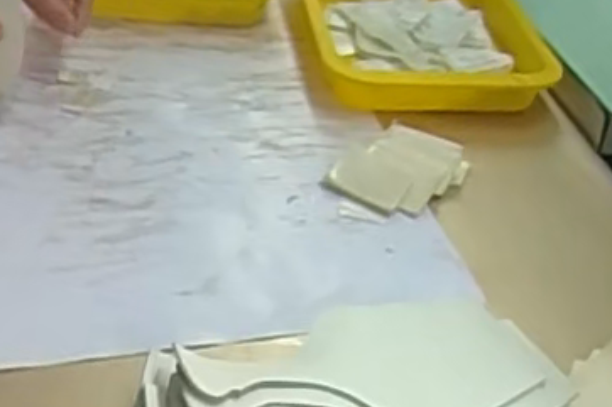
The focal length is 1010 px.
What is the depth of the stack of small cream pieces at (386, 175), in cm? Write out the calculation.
Opposite edges: (328, 170), (468, 169)
Real size ≈ 10.0 cm
Apparent size = sqrt((468 - 328)^2 + (170 - 169)^2) = 140 px
Depth = focal length * real size / apparent size = 1010 * 10.0 / 140 = 72.1 cm
